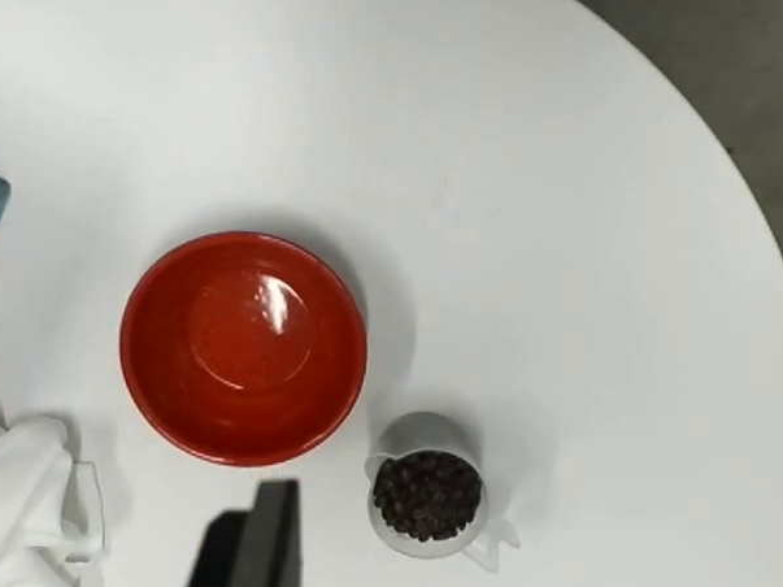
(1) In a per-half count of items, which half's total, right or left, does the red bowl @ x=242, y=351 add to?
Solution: left
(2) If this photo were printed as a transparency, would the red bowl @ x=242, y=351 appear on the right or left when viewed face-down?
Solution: right
